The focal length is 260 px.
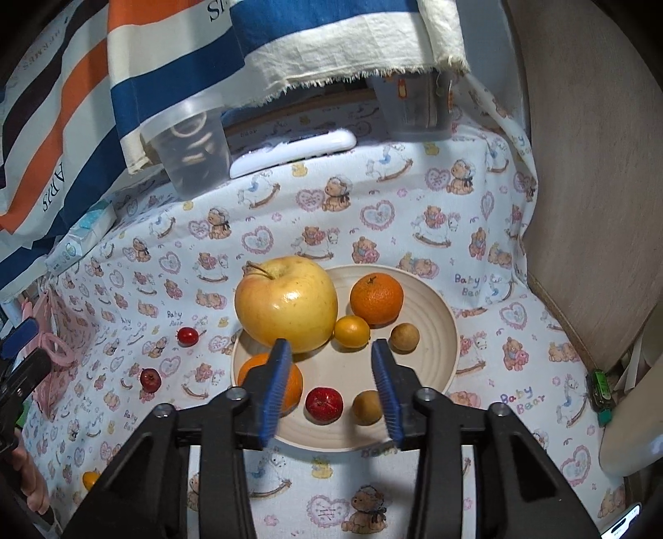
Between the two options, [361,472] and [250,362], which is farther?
[250,362]

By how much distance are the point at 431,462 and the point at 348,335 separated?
0.161 metres

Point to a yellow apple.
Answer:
[286,303]

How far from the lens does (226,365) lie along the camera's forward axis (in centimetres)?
23.7

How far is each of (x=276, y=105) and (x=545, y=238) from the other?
16.24 inches

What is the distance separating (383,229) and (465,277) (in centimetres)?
10.4

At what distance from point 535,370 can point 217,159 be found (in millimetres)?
382

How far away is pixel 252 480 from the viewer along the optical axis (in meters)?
0.140

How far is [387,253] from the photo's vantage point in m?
0.275

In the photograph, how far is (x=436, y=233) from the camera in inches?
9.92

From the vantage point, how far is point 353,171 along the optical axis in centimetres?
22.6

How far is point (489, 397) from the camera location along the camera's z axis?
16.0 centimetres

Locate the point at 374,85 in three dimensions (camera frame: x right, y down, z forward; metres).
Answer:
(0.045, -0.202, 0.205)

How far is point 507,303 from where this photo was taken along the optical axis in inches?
8.63

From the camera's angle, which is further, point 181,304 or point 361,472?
point 181,304

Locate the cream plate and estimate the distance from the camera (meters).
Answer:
[431, 307], 0.222 meters

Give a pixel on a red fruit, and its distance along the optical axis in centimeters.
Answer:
(324, 404), 16.3 centimeters

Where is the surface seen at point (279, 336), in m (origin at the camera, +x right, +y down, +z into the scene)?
(-0.041, 0.045, 0.192)

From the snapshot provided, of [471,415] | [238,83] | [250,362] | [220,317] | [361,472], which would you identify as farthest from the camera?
[220,317]

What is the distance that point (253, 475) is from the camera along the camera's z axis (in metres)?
0.143
